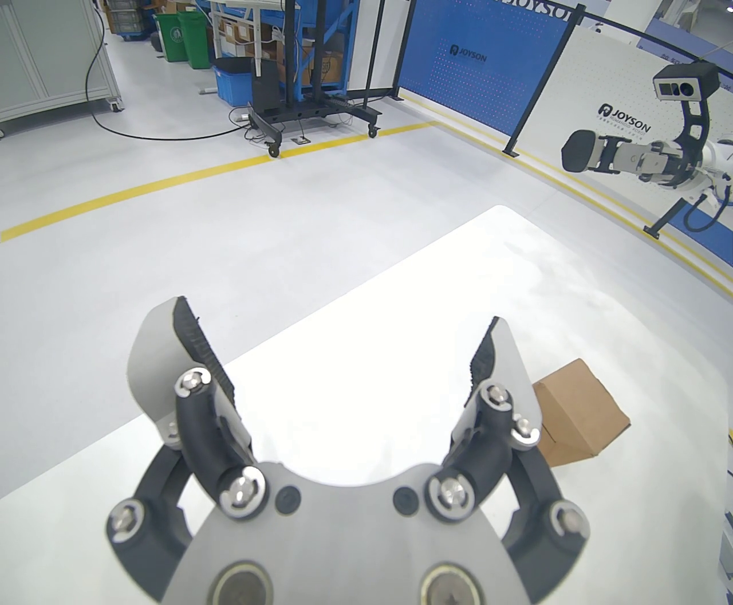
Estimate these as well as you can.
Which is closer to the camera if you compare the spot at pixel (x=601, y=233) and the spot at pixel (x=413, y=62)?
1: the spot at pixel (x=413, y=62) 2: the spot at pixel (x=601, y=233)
2
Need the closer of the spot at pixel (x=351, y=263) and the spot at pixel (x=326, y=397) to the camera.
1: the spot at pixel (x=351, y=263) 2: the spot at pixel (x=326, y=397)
2
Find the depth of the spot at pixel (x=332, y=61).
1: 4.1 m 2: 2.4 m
2
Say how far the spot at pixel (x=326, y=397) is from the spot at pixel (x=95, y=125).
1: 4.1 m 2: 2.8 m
2
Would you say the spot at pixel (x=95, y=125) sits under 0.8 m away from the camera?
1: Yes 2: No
2
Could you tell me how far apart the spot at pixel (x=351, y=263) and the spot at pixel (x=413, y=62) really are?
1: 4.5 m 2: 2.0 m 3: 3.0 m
3
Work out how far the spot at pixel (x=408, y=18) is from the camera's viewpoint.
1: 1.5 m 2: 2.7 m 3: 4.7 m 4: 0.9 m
2
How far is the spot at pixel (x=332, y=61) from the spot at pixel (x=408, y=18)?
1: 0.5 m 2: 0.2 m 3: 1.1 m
3
